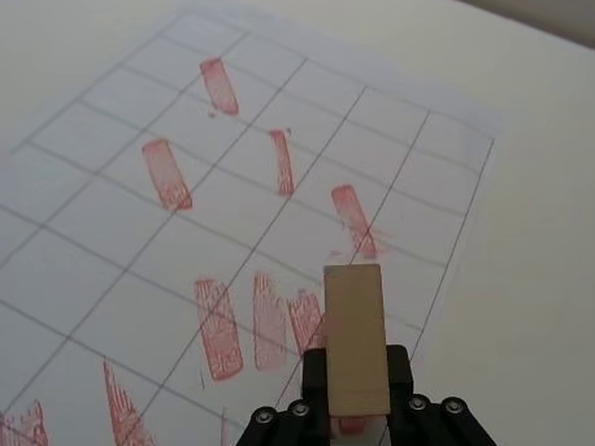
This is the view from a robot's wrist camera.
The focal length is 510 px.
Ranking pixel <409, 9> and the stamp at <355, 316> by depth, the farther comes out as pixel <409, 9>.
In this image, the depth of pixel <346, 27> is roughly 28.7 centimeters.
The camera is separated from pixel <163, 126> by 24.1 centimeters.
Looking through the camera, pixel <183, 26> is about 27.6 centimeters away.
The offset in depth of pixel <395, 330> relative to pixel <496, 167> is -4.6 centimeters.
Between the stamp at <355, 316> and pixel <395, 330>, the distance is 4.4 centimeters.
